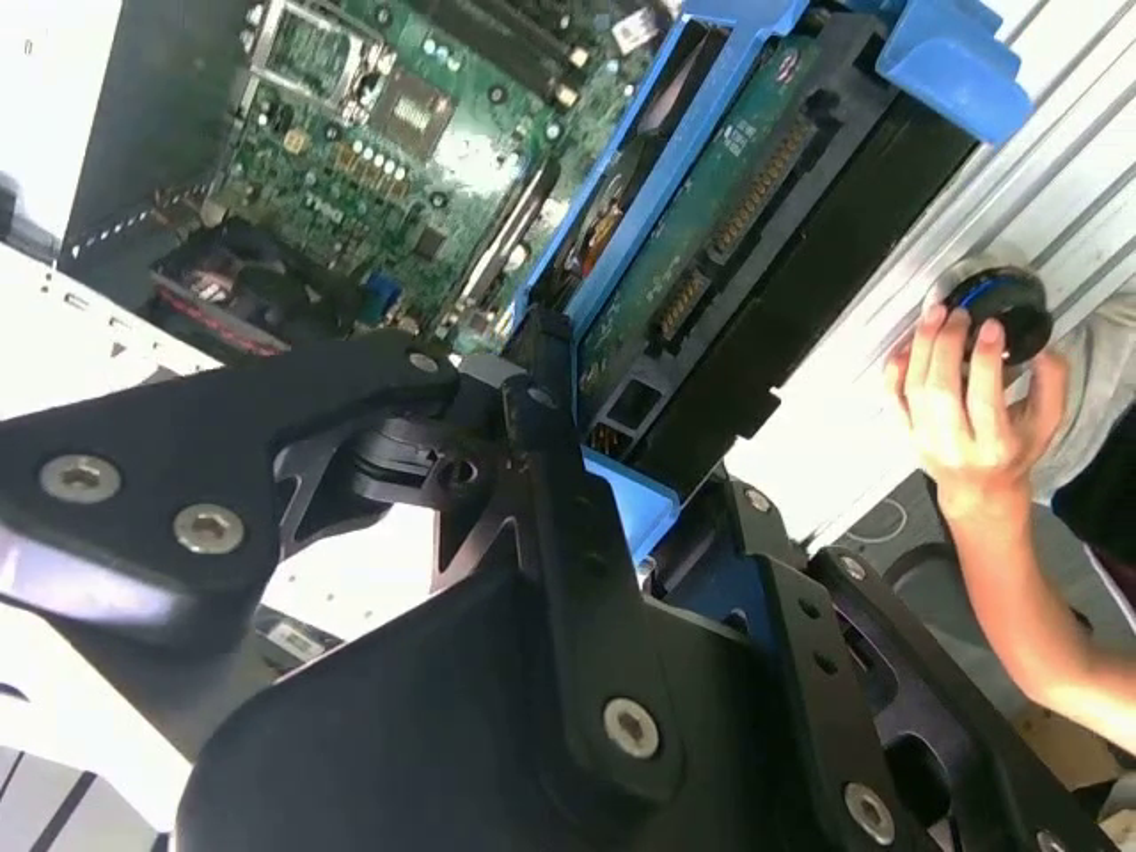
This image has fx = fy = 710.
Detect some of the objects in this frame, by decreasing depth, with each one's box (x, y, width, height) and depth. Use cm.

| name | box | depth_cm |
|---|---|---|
| green circuit board | [213, 0, 438, 350] | 44.6 |
| green circuit board | [579, 37, 239, 373] | 12.4 |

